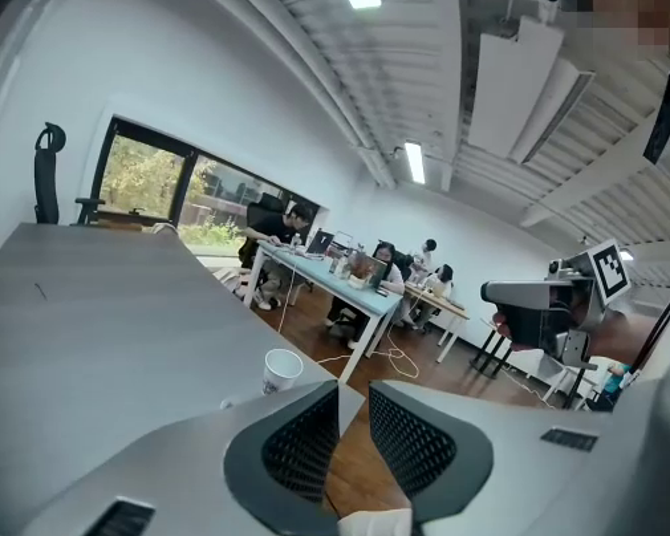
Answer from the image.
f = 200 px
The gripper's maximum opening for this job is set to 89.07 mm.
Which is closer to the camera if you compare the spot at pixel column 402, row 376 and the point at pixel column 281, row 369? The point at pixel column 281, row 369
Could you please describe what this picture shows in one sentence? A wide-angle view from a gripper shows a bright office with people seated at tables, large windows, a wooden floor and a grey desktop in the foreground.
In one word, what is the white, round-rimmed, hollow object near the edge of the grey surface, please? Cup
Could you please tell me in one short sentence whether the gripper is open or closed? The gripper is open.
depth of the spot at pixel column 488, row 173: 260 centimetres
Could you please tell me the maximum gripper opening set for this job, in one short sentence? The maximum gripper opening is set to 89.07 mm.
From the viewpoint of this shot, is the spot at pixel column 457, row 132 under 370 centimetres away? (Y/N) Y
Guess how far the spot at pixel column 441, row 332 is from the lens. 371 centimetres
